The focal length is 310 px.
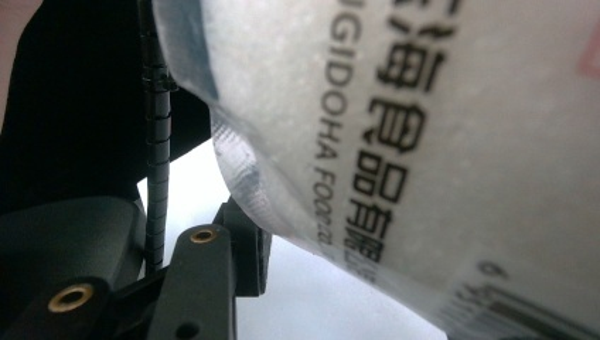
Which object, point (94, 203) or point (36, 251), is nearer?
point (36, 251)

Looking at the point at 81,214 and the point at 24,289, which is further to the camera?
the point at 81,214

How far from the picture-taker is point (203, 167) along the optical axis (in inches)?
12.47

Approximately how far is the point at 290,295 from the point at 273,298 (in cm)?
1.2

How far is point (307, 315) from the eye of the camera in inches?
7.66

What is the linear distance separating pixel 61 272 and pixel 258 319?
11.4 cm

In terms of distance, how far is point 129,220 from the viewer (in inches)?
7.03

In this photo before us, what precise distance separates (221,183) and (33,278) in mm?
158

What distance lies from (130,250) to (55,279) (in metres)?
0.035

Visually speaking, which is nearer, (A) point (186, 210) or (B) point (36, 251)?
(B) point (36, 251)

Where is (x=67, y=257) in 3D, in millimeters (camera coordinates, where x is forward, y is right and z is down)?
(162, -123, 46)

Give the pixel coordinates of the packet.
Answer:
(425, 142)

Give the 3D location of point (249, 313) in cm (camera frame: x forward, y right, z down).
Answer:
(20.5, -3.3, 9.7)

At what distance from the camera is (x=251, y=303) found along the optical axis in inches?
8.24

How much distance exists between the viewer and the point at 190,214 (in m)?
0.280

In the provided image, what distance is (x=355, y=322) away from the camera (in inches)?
7.24

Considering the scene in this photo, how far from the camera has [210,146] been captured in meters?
0.336

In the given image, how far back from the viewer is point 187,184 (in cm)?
30.6
